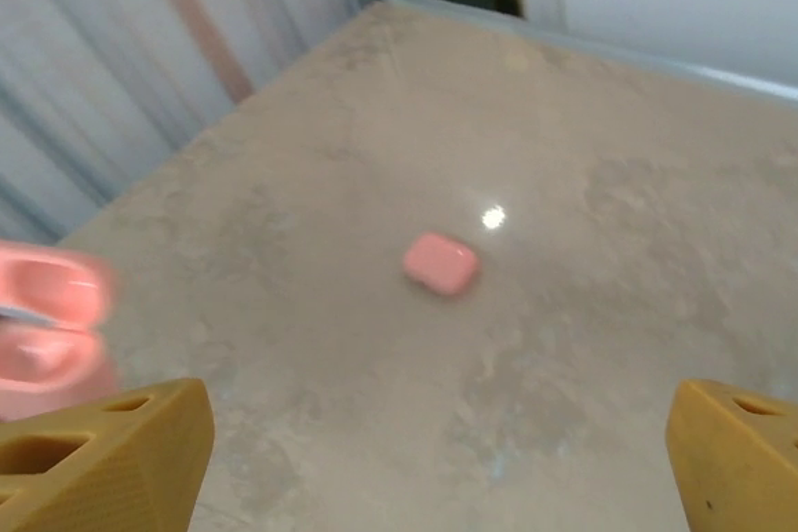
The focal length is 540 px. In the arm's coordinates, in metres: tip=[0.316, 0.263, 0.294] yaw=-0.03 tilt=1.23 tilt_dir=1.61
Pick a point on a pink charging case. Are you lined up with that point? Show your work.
Pink charging case: at (54, 365)
Where the gripper would land if lowered vertically: below the image
Error right in the image ≈ -0.115 m
Error up in the image ≈ 0.031 m
Image right, in the arm's axes = (cos(yaw), sin(yaw)) = (cos(-0.03), sin(-0.03)) = (1.000, -0.030)
Image up, in the arm's axes = (-sin(yaw), cos(yaw)) = (0.030, 1.000)
Move = error right × image right + error up × image up = -0.115 × (1.000, -0.030) + 0.031 × (0.030, 1.000) = (-0.114, 0.034) m
Goal = tip + move = (0.316, 0.263) + (-0.114, 0.034) = (0.202, 0.297) m
Distance to move = √((-0.114)² + 0.034²) = 0.119 m
Lined up (within 0.02 m)? 0.119 ≥ 0.02, so no
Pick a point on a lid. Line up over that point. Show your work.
Lid: at (57, 285)
Where the gripper would land if lowered vertically: below the image
Error right in the image ≈ -0.112 m
Error up in the image ≈ 0.048 m
Image right, in the arm's axes = (cos(yaw), sin(yaw)) = (cos(-0.03), sin(-0.03)) = (1.000, -0.030)
Image up, in the arm's axes = (-sin(yaw), cos(yaw)) = (0.030, 1.000)
Move = error right × image right + error up × image up = -0.112 × (1.000, -0.030) + 0.048 × (0.030, 1.000) = (-0.111, 0.051) m
Goal = tip + move = (0.316, 0.263) + (-0.111, 0.051) = (0.205, 0.314) m
Distance to move = √((-0.111)² + 0.051²) = 0.122 m
Lined up before moving (within 0.02 m)? 0.122 ≥ 0.02, so no
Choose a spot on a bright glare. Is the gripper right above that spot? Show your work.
Bright glare: at (495, 217)
Where the gripper would land if lowered vertically: below the image
Error right in the image ≈ -0.009 m
Error up in the image ≈ 0.286 m
Image right, in the arm's axes = (cos(yaw), sin(yaw)) = (cos(-0.03), sin(-0.03)) = (1.000, -0.030)
Image up, in the arm's axes = (-sin(yaw), cos(yaw)) = (0.030, 1.000)
Move = error right × image right + error up × image up = -0.009 × (1.000, -0.030) + 0.286 × (0.030, 1.000) = (0.000, 0.286) m
Goal = tip + move = (0.316, 0.263) + (0.000, 0.286) = (0.316, 0.549) m
Distance to move = √(0.000² + 0.286²) = 0.286 m
Lined up (within 0.02 m)? 0.286 ≥ 0.02, so no
